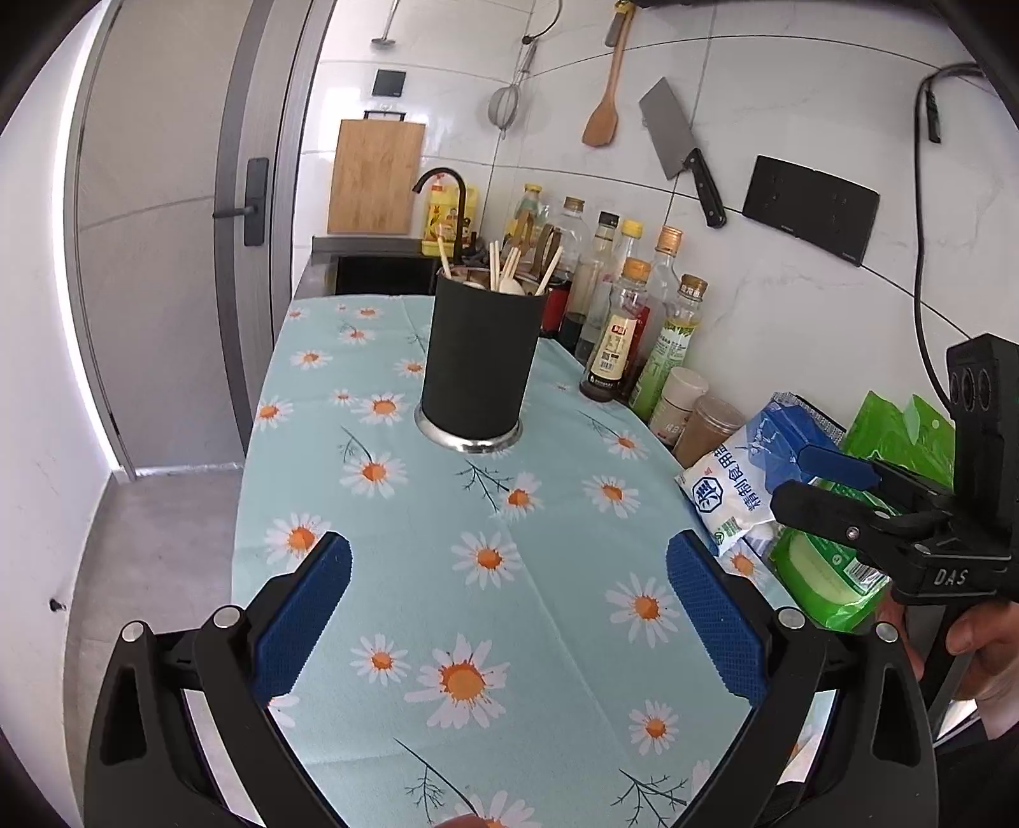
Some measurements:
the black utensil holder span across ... 0.101 m
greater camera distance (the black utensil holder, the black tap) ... the black tap
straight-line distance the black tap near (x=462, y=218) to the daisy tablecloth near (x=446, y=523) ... 0.944 m
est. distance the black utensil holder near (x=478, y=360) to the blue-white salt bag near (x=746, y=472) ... 0.291 m
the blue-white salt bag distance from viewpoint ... 0.353 m
